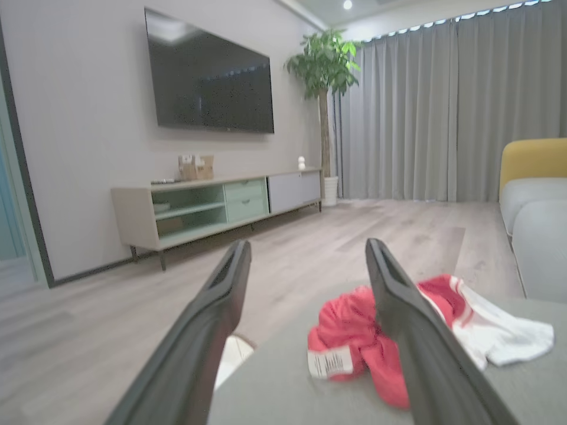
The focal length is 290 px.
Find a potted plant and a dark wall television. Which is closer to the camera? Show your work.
Potted plant: pixel (322, 65), depth ≈ 302.2 cm
Dark wall television: pixel (209, 74), depth ≈ 216.2 cm
Compare the depths: 216.2 < 302.2
Closer to the camera: dark wall television
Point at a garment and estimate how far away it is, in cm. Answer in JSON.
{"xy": [501, 338], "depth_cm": 34.2}
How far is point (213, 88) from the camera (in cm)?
220.0
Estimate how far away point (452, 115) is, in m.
3.283
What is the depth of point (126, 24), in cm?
173.8
